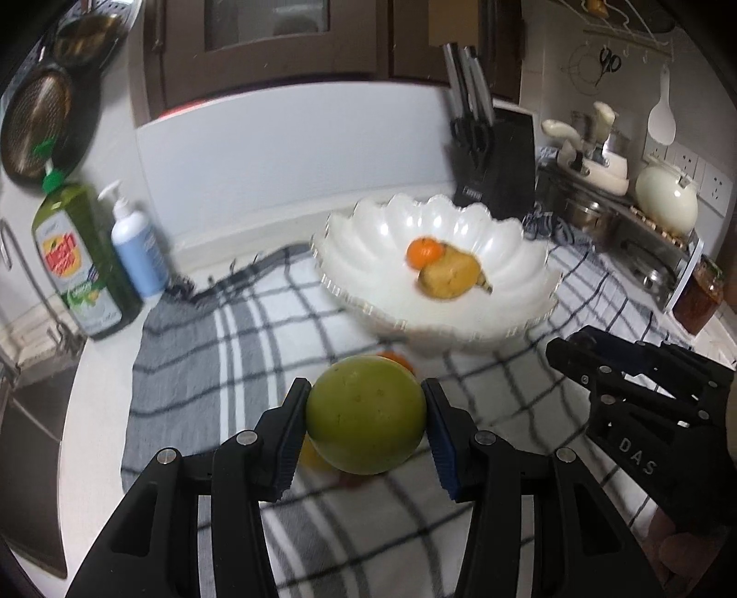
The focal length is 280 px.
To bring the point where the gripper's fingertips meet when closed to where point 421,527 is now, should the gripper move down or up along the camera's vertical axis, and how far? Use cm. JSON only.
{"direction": "down", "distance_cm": 11.8}

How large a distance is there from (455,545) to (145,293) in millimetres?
464

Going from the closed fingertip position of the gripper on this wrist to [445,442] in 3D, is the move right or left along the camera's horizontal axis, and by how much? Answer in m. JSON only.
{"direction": "right", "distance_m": 0.024}

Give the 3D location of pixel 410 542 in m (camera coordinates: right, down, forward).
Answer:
(0.032, 0.160, 0.148)

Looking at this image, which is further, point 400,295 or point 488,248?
point 488,248

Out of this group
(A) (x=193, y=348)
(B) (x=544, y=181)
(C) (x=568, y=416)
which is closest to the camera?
(C) (x=568, y=416)

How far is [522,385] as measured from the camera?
0.240 metres

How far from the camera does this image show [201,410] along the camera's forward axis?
0.731ft

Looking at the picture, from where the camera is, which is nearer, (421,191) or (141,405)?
(141,405)

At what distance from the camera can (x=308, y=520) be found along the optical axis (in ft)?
0.524

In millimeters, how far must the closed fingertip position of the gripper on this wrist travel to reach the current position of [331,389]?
41

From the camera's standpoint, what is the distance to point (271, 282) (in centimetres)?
36.2

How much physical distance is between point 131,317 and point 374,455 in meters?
0.408

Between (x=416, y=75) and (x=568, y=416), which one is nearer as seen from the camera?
(x=568, y=416)

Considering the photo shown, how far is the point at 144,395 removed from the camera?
222mm

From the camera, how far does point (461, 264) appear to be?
0.974ft

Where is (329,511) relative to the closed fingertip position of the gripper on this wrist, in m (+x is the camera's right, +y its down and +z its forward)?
(-0.026, 0.108, 0.036)

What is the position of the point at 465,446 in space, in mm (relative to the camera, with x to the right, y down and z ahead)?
(29, 39, 71)

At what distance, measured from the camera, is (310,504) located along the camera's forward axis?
0.170m

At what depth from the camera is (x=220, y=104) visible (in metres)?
0.267

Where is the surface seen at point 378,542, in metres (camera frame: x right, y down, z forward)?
(0.009, 0.159, 0.149)

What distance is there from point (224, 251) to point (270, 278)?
108 mm

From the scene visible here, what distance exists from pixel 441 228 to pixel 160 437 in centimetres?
43.9

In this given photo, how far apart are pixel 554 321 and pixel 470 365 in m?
0.148

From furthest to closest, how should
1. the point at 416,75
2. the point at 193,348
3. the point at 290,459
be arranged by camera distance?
1. the point at 416,75
2. the point at 193,348
3. the point at 290,459

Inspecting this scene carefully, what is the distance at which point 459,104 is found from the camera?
342mm

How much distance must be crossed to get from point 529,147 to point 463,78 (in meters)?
0.163
